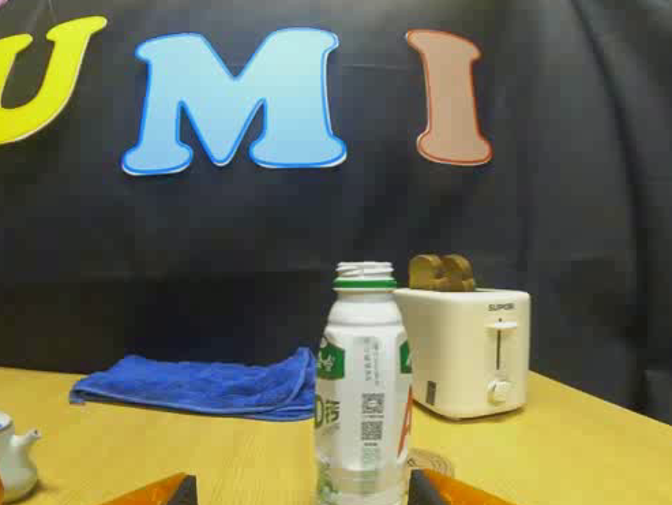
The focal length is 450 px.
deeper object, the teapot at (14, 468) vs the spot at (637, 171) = the spot at (637, 171)
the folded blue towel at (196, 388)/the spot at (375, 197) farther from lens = the spot at (375, 197)
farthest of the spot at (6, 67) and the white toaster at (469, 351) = the spot at (6, 67)
